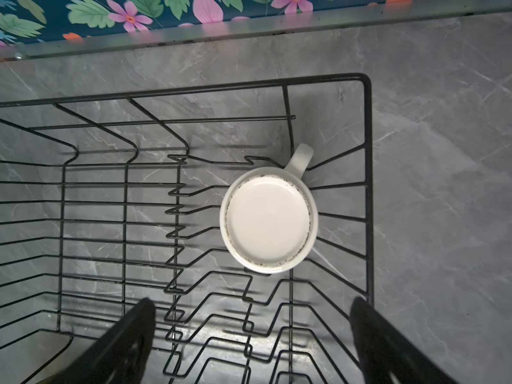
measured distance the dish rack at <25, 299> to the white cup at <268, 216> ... 43.4 cm
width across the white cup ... 7.7 cm
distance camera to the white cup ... 17.2 cm
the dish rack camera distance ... 34.4 cm
